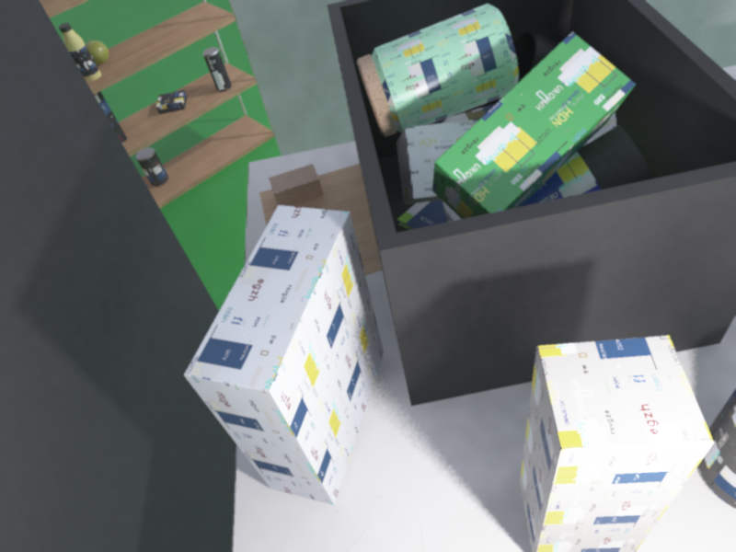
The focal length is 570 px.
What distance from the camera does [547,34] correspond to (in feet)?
2.289

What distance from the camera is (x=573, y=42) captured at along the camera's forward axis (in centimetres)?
44.9

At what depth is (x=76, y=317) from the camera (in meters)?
0.616

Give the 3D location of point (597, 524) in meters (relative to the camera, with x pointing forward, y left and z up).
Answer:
(0.372, -0.151, -0.163)

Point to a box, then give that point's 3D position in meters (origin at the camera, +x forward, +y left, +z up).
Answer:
(294, 352), at (0.374, 0.048, -0.051)

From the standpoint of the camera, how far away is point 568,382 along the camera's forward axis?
0.309 m

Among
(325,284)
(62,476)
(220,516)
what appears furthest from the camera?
(220,516)

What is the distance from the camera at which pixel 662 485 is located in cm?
32.0

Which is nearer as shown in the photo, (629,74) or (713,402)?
(713,402)

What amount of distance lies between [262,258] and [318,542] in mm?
247

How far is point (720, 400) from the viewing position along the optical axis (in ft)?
1.654

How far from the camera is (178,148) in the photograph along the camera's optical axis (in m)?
2.140

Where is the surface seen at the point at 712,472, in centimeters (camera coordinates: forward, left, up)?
(44.2, -26.9, -15.3)

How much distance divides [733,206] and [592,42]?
0.326 metres

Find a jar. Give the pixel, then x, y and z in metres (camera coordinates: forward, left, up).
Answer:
(441, 70), at (0.511, -0.066, 0.186)

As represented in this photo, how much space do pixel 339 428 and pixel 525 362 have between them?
0.178m

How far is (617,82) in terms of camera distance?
1.443ft

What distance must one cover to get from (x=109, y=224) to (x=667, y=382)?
26.20 inches

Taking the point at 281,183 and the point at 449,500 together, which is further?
the point at 281,183
